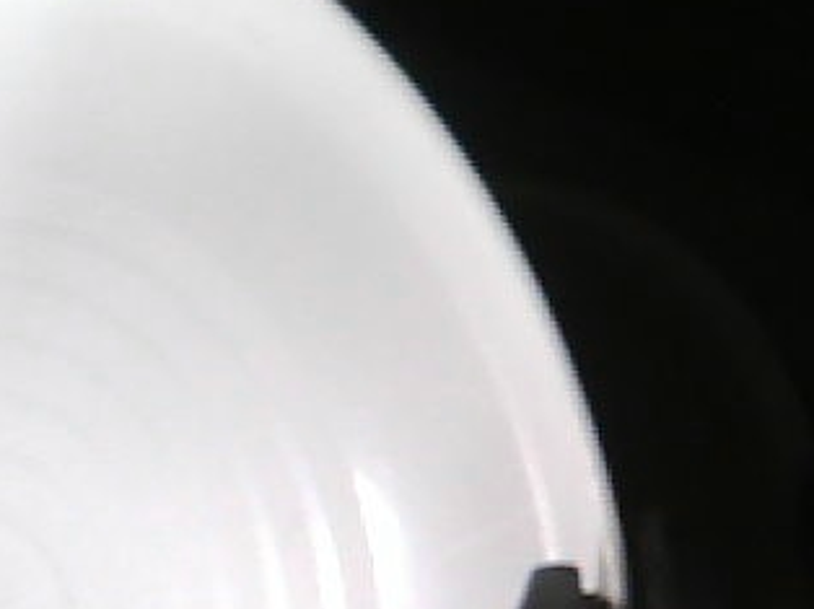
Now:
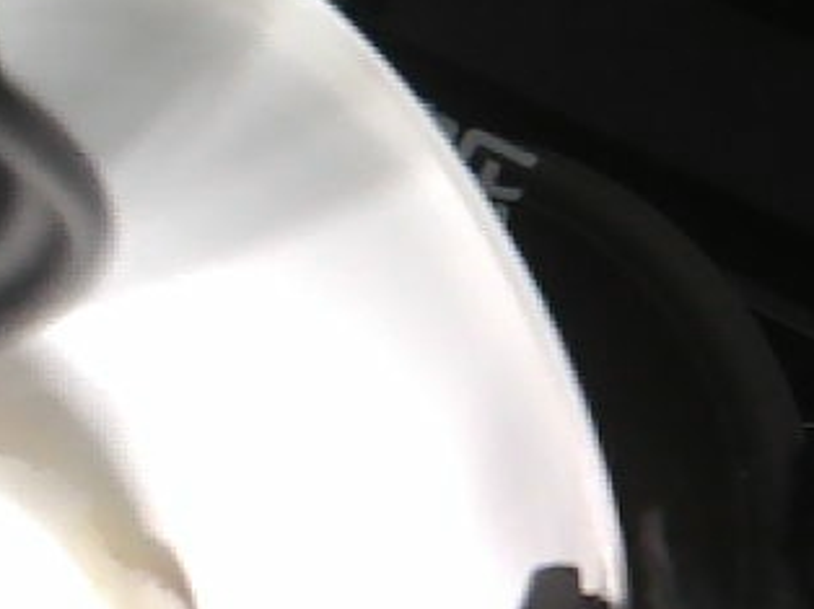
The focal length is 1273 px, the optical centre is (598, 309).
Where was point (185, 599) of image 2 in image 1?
out of view
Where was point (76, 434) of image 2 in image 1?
out of view
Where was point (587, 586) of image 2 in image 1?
on the gripper
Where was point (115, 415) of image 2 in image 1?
out of view
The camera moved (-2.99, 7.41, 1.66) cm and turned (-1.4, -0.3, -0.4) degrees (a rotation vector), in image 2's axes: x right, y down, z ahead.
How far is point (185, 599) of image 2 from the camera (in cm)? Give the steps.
Match in image 1: out of view, so can't triangulate
Estimated depth ~ 15.5 cm
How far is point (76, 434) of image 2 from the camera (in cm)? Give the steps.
Match in image 1: out of view, so can't triangulate
Estimated depth ~ 16.0 cm
